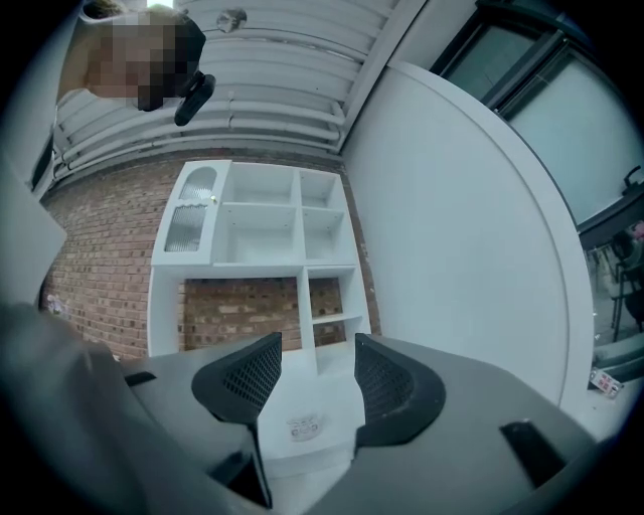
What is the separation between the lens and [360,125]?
111.3 cm

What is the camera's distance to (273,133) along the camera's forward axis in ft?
3.576

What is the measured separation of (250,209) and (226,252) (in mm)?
281

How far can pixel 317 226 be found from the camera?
3.195 ft

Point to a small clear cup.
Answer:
[303,427]

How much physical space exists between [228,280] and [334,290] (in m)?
0.665

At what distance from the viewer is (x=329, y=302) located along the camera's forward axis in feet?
3.179

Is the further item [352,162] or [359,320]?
[352,162]

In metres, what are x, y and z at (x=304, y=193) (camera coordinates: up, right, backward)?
(0.470, -0.127, -1.045)

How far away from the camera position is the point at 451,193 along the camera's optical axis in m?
0.524

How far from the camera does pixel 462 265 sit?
49.6 cm

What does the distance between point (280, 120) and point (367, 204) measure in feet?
3.474

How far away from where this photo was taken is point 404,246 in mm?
802

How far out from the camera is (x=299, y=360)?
2.350 ft

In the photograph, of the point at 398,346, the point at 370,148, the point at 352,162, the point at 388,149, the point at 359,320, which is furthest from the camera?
the point at 352,162

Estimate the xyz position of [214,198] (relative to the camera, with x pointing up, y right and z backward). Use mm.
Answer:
(287, -511, -612)

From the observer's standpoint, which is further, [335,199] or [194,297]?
[335,199]

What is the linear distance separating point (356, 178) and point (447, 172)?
0.823 meters
